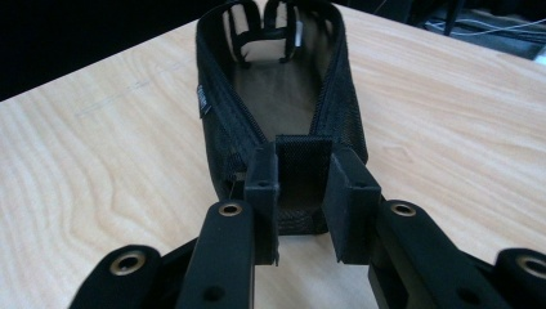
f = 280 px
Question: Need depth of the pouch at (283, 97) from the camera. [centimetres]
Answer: 24

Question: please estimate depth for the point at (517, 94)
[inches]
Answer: 9

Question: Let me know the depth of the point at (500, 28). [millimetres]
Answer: 1418

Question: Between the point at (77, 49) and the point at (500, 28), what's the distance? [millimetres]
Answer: 1837

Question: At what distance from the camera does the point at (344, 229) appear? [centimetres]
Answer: 8

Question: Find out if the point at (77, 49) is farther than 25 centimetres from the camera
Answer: Yes.

